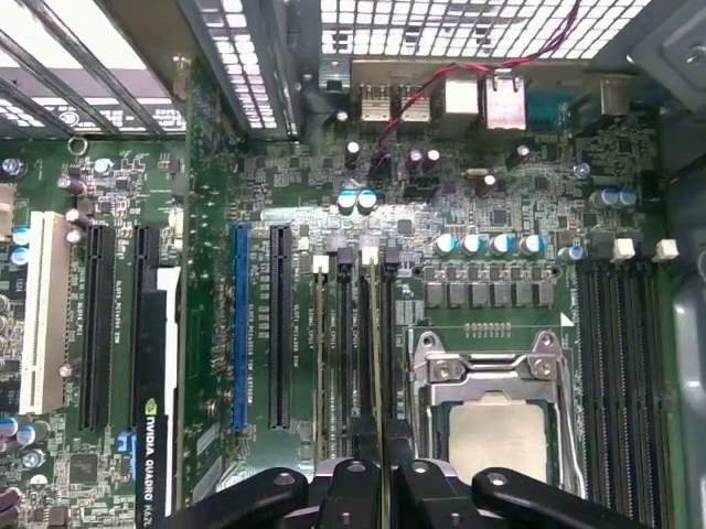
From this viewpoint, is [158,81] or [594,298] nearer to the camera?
[158,81]

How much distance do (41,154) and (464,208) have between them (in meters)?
0.201

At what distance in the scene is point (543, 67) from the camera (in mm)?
182

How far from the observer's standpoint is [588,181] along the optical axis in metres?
0.213

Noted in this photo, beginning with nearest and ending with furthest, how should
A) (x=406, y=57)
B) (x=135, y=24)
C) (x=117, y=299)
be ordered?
(x=135, y=24) → (x=406, y=57) → (x=117, y=299)

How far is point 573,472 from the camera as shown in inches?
7.71

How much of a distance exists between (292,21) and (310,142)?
0.063 m

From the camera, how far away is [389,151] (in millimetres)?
209

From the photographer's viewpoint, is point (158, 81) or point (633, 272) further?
point (633, 272)

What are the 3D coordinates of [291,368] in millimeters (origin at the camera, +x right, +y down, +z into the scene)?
(-27, 44, 196)

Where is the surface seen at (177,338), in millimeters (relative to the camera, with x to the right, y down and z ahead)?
(-52, 20, 131)

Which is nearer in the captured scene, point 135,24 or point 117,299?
point 135,24

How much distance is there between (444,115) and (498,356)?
0.359 feet

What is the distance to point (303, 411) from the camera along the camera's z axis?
0.196 metres

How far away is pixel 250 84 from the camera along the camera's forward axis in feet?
0.519

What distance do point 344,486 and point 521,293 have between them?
0.134 m

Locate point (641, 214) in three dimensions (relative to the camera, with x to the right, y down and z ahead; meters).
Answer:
(0.142, -0.028, 0.212)

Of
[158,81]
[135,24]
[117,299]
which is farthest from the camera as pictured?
[117,299]

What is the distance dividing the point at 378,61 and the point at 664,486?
227mm

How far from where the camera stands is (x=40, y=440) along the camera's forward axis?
0.625 feet

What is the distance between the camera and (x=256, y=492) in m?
0.095

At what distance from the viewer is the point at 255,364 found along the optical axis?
0.198 m
